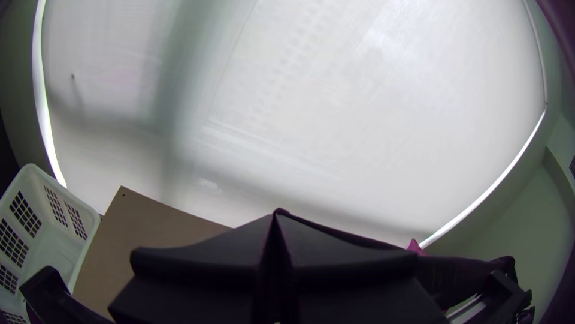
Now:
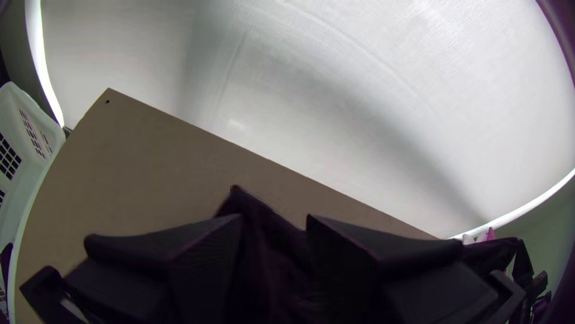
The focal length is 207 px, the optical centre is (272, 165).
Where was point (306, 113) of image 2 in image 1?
[237, 193]
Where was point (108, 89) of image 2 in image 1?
[121, 186]
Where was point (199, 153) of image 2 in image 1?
[180, 223]
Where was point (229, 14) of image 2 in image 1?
[185, 149]
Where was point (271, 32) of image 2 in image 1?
[208, 157]
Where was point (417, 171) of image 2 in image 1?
[325, 214]
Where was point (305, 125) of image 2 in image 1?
[238, 200]
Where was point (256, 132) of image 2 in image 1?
[211, 206]
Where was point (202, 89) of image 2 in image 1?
[176, 185]
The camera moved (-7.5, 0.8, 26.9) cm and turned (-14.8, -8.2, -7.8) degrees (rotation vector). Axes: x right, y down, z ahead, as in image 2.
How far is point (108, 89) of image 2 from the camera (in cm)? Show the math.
In image 1: (121, 186)
Lens distortion: too large to triangulate
Depth by eye ≈ 25.0 cm
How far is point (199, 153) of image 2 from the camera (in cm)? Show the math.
In image 1: (180, 223)
Lens distortion: too large to triangulate
Depth by eye ≈ 27.9 cm
